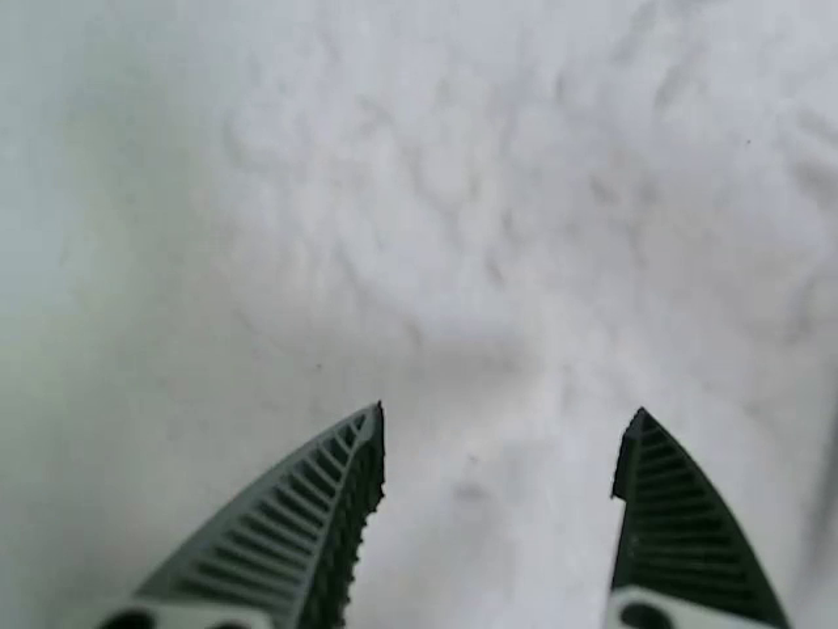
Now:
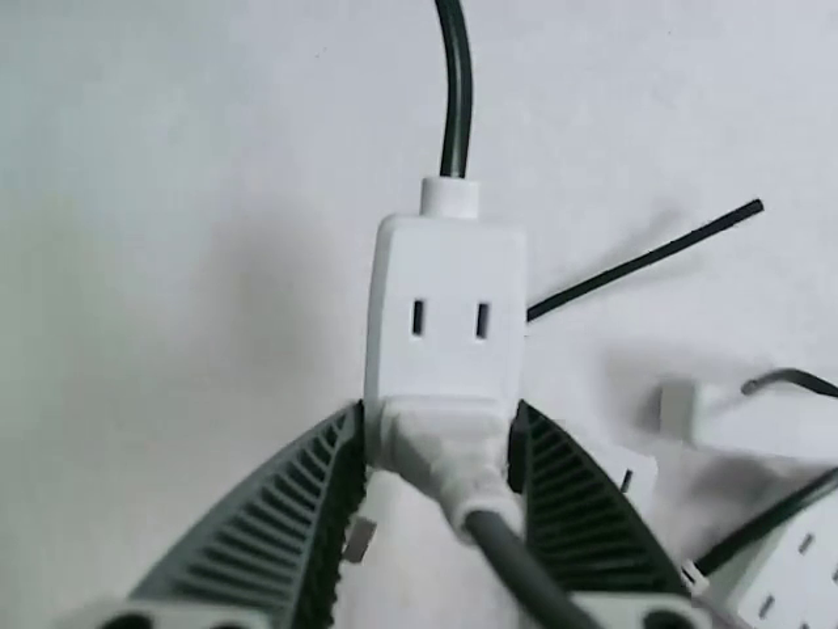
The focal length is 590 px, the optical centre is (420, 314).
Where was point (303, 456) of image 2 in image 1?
on the gripper
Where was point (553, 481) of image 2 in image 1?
on the gripper
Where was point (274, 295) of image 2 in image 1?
out of view
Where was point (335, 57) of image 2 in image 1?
out of view
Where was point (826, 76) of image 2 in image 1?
out of view
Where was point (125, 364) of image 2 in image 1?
out of view
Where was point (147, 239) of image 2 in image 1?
out of view
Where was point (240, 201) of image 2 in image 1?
out of view
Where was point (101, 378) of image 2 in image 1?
out of view
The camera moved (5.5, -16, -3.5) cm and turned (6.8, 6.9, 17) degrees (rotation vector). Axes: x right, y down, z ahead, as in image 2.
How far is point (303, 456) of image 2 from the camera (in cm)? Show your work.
Same point in image 1: it moves with the camera, so can't triangulate
Depth by eye ≈ 10.5 cm
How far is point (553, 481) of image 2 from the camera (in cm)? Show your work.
Same point in image 1: it moves with the camera, so can't triangulate
Depth by eye ≈ 9.9 cm
